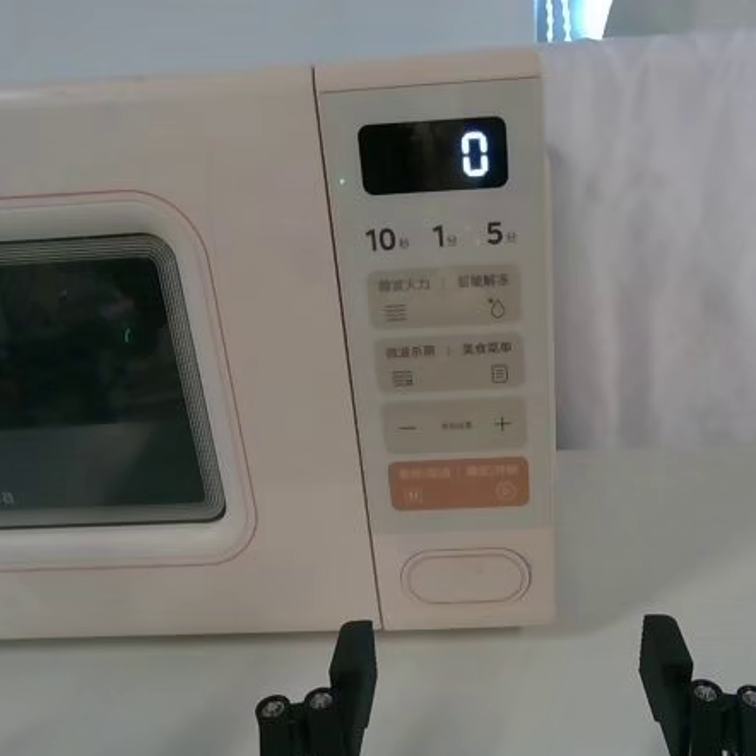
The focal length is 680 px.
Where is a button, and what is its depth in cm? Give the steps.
Pixel: (440, 577)
Edge pixels: (402, 576), (529, 576)
Size in pixels = 529 − 402 = 127 px
Physical size ≈ 5.7 cm
Distance from the camera = focal length × physical size ÷ size in pixels = 680 × 5.7 ÷ 127 = 30.5 cm
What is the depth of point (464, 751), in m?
0.263
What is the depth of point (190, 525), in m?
0.300
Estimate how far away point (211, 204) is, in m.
0.249
